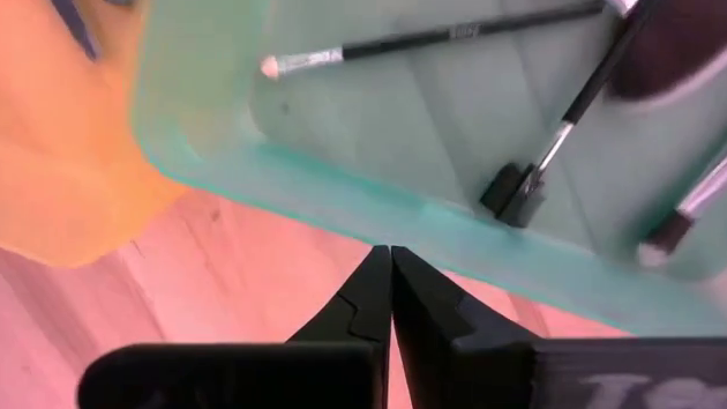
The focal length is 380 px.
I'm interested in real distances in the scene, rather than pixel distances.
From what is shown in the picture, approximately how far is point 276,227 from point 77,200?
0.108m

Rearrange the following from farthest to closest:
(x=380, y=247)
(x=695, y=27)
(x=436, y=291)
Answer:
(x=695, y=27) → (x=380, y=247) → (x=436, y=291)

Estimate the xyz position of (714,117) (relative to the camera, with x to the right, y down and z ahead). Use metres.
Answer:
(0.147, -0.036, 0.157)

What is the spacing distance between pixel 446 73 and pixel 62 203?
0.205 metres

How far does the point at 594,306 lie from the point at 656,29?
0.118 metres

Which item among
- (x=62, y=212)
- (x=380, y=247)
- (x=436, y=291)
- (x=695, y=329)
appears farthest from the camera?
(x=62, y=212)

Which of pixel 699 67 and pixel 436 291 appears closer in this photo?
pixel 436 291

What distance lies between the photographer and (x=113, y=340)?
214 mm

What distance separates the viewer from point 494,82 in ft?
0.533

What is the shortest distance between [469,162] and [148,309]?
0.188m

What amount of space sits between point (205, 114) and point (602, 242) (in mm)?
189

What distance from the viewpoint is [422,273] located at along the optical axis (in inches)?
3.40

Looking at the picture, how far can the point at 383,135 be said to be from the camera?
0.565 ft

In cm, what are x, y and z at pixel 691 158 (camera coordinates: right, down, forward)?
(14.2, -2.0, 16.1)

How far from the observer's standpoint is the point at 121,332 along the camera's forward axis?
0.212m

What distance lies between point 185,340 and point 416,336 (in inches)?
6.91

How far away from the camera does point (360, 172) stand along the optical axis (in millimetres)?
177

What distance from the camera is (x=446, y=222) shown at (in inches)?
6.92

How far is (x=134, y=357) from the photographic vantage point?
3.5 cm

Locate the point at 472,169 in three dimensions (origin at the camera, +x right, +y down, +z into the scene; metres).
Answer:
(0.050, -0.016, 0.171)

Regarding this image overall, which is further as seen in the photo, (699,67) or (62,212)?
(62,212)

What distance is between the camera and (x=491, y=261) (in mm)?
171
